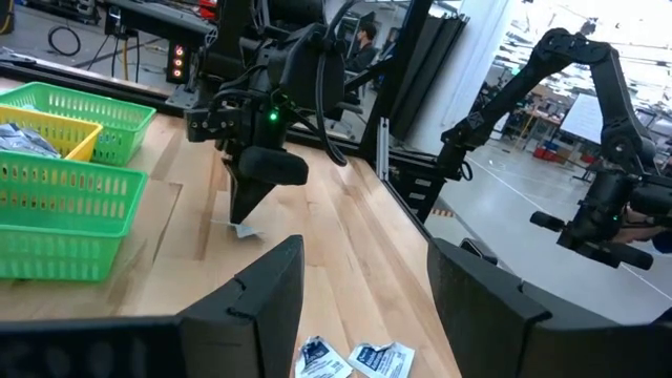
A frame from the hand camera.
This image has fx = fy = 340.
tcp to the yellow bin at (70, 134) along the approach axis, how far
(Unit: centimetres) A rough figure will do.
30 cm.
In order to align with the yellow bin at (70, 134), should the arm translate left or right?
Left.
